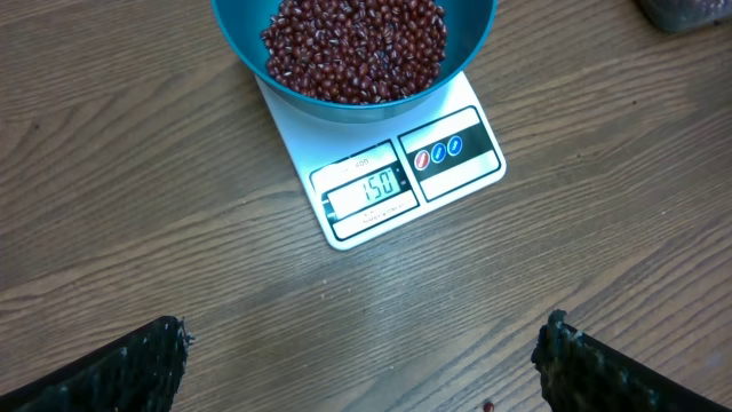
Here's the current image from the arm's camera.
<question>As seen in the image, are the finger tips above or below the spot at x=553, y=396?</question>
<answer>In the image, the finger tips are above the spot at x=553, y=396.</answer>
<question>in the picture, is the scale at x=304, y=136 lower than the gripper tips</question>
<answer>No.</answer>
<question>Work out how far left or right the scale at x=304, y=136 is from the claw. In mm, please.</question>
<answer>47 mm to the left to line up with the scale at x=304, y=136.</answer>
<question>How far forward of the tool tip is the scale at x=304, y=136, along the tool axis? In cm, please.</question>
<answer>About 20.4 cm.</answer>
